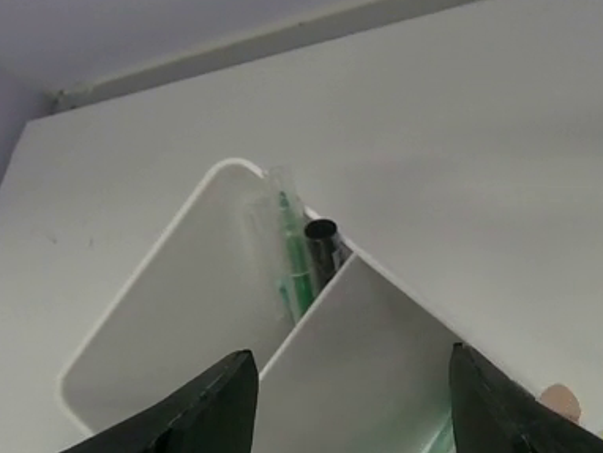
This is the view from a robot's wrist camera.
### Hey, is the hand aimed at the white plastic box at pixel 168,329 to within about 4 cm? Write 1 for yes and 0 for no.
0

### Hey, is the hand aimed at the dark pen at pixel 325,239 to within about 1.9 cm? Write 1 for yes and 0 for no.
1

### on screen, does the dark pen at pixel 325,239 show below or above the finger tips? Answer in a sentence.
In the camera image, the dark pen at pixel 325,239 is above the finger tips.

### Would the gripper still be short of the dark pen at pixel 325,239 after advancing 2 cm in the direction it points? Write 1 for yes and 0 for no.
1

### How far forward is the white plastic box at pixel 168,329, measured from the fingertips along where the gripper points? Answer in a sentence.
The along-axis distance from the fingertips to the white plastic box at pixel 168,329 works out to 3.9 cm.

